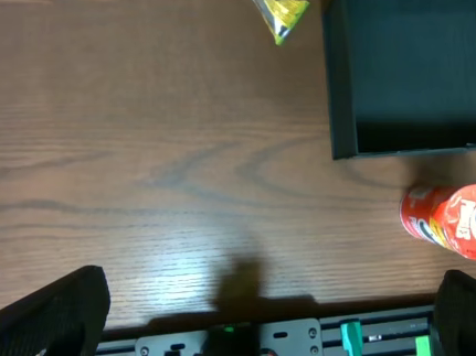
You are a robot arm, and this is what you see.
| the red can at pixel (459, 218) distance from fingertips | 0.299 metres |
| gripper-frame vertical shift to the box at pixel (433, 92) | down 0.045 metres |
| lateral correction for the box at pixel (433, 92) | right |
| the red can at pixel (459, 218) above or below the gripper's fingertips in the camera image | above |
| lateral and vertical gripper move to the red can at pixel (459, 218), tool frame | right 0.178 metres and down 0.124 metres |
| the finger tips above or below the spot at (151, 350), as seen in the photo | above |
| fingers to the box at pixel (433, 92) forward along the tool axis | 0.359 metres |
